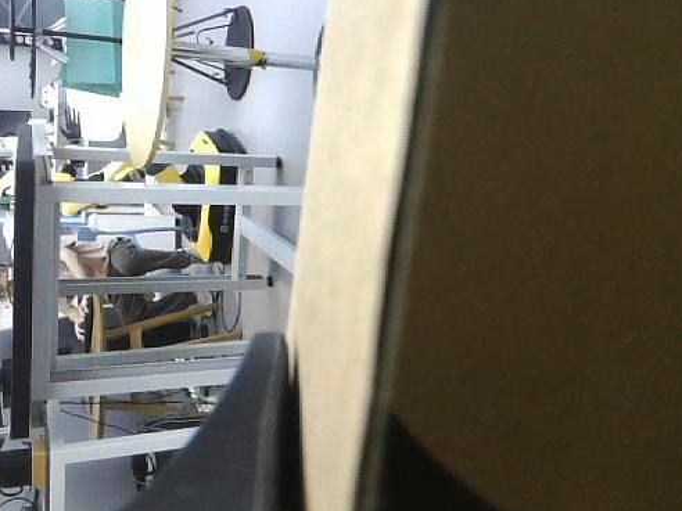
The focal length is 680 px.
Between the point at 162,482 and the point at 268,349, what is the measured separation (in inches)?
1.43

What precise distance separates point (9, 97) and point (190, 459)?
602.7cm

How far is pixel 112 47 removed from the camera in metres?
4.680

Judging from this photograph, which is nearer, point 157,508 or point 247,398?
point 157,508

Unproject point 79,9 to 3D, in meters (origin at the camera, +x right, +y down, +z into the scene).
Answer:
(-1.848, -1.749, 4.658)

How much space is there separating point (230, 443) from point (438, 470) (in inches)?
0.94

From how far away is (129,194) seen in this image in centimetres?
225.6

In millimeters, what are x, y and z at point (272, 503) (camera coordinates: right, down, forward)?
(-7, 25, 72)

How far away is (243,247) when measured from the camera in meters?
3.863

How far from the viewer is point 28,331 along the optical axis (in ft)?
7.307

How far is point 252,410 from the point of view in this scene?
0.090 m

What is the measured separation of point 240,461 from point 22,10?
6.116 metres

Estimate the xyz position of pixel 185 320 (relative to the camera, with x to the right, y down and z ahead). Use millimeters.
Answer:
(-1075, 450, 4712)

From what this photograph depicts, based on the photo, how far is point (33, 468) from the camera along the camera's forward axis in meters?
2.581

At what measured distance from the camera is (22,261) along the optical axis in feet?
7.068

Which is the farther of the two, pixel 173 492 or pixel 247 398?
pixel 247 398

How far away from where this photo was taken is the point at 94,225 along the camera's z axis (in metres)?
5.072

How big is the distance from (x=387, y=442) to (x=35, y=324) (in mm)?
2437

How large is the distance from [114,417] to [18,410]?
7.112 feet

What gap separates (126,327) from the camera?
180.20 inches
